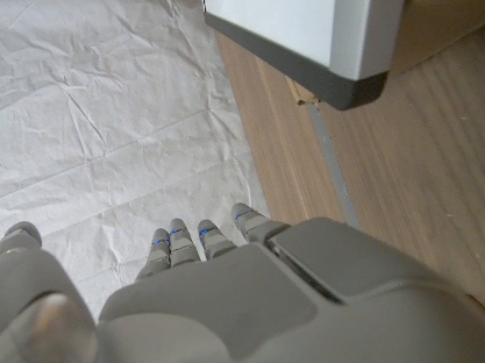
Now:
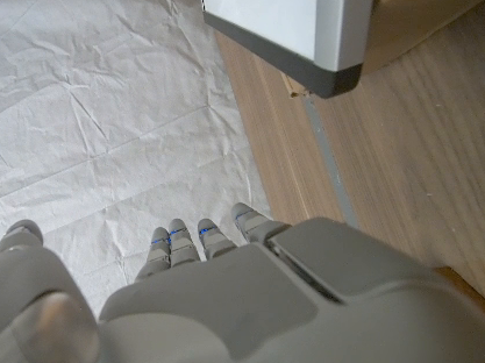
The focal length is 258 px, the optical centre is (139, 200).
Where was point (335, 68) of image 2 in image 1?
[356, 76]
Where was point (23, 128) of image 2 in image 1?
[19, 129]
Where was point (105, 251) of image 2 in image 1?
[100, 258]
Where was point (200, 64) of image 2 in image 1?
[201, 67]
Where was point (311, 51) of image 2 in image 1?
[326, 57]
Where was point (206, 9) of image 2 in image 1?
[208, 11]
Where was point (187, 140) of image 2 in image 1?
[187, 144]
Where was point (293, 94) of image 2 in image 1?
[300, 102]
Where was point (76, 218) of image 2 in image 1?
[71, 222]
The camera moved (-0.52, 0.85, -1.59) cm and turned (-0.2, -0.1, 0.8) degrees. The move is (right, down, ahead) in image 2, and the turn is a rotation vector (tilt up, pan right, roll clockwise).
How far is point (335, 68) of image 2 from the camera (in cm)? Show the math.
Match in image 1: (356, 76)
Lens distortion: small, but non-square pixels can throw off triangulation
Estimated depth ≈ 10.5 cm
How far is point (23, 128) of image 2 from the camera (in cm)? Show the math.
Match in image 1: (19, 129)
Lens distortion: small, but non-square pixels can throw off triangulation
Estimated depth ≈ 66.7 cm
